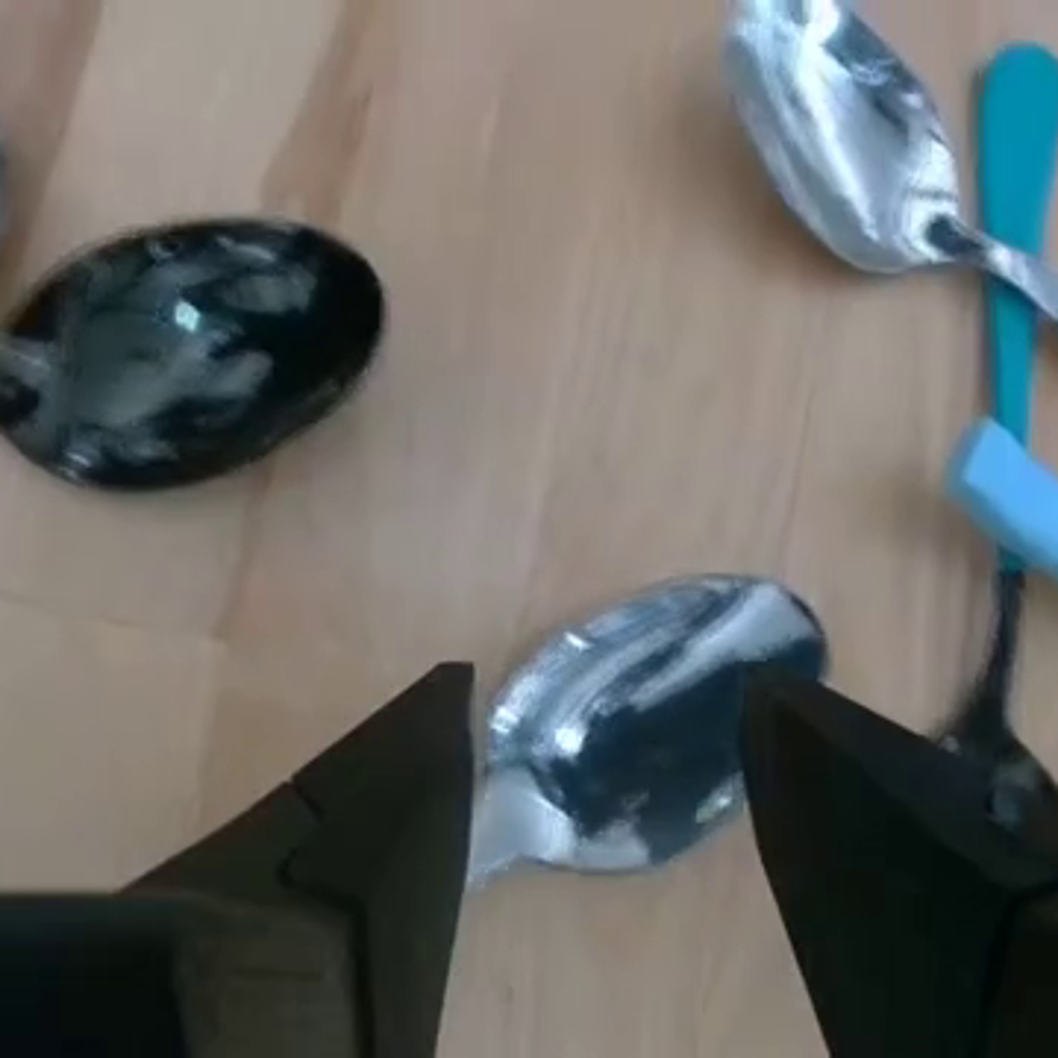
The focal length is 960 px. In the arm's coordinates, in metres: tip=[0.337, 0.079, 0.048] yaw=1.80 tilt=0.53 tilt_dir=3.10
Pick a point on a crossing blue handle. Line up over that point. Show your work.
Crossing blue handle: pixel (1027, 509)
Going straight down, the gripper lands at: (538, 692)
Offset right in the picture ≈ 0.086 m
Offset up in the picture ≈ 0.031 m
Picture right, in the arm's axes = (cos(yaw), sin(yaw)) = (cos(1.80), sin(1.80)) = (-0.227, 0.974)
Picture up, in the arm's axes = (-sin(yaw), cos(yaw)) = (-0.974, -0.227)
Move = offset right × picture right + offset up × picture up = 0.086 × (-0.227, 0.974) + 0.031 × (-0.974, -0.227) = (-0.050, 0.077) m
Goal = tip + move = (0.337, 0.079) + (-0.050, 0.077) = (0.287, 0.156) m
Length of the move = √((-0.050)² + 0.077²) = 0.092 m
Lined up already (within 0.02 m)? 0.092 ≥ 0.02, so no
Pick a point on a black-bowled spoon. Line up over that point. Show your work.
Black-bowled spoon: pixel (186, 348)
Going straight down, the gripper lands at: (538, 692)
Offset right in the picture ≈ -0.054 m
Offset up in the picture ≈ 0.050 m
Picture right, in the arm's axes = (cos(yaw), sin(yaw)) = (cos(1.80), sin(1.80)) = (-0.227, 0.974)
Picture up, in the arm's axes = (-sin(yaw), cos(yaw)) = (-0.974, -0.227)
Move = offset right × picture right + offset up × picture up = -0.054 × (-0.227, 0.974) + 0.050 × (-0.974, -0.227) = (-0.036, -0.064) m
Goal = tip + move = (0.337, 0.079) + (-0.036, -0.064) = (0.301, 0.015) m
Length of the move = √((-0.036)² + (-0.064)²) = 0.073 m
Lined up already (within 0.02 m)? 0.073 ≥ 0.02, so no
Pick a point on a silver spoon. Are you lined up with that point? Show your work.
Silver spoon: pixel (609, 753)
Going straight down, the gripper lands at: (538, 692)
Offset right in the picture ≈ 0.011 m
Offset up in the picture ≈ -0.010 m
Picture right, in the arm's axes = (cos(yaw), sin(yaw)) = (cos(1.80), sin(1.80)) = (-0.227, 0.974)
Picture up, in the arm's axes = (-sin(yaw), cos(yaw)) = (-0.974, -0.227)
Move = offset right × picture right + offset up × picture up = 0.011 × (-0.227, 0.974) + (-0.010) × (-0.974, -0.227) = (0.007, 0.013) m
Goal = tip + move = (0.337, 0.079) + (0.007, 0.013) = (0.344, 0.092) m
Length of the move = √(0.007² + 0.013²) = 0.015 m
Lined up (within 0.02 m)? 0.015 < 0.02, so yes
